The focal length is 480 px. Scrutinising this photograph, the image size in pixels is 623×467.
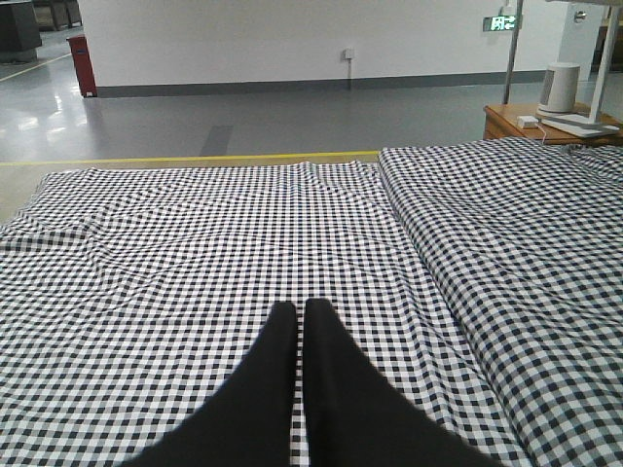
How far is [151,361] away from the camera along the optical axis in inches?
29.36

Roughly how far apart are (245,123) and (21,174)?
160.8 centimetres

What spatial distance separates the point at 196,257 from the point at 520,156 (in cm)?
84.9

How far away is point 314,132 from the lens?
356.4 centimetres

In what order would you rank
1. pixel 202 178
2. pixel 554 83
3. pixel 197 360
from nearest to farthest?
pixel 197 360 → pixel 202 178 → pixel 554 83

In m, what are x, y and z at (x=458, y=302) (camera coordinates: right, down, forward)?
(0.259, 0.146, 0.796)

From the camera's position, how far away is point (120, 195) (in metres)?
1.329

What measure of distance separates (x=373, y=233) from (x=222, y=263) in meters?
0.343

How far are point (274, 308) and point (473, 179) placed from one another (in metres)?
1.152

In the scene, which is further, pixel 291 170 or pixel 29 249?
pixel 291 170

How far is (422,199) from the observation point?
1.107 meters

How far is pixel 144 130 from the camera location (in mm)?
3764

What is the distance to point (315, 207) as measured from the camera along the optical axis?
1.214 m

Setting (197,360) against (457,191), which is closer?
(197,360)

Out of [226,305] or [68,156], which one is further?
[68,156]

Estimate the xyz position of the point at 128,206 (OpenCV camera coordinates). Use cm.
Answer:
(-44.7, -1.7, 125.8)

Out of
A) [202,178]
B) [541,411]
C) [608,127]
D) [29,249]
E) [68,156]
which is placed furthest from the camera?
[68,156]

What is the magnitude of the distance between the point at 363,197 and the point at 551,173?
1.447ft

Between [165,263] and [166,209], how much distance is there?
0.268 meters

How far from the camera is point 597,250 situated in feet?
2.727

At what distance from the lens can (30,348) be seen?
0.787 m

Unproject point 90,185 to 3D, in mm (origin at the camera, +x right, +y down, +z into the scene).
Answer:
(-608, -82, 1407)

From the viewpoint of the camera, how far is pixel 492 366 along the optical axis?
667 mm
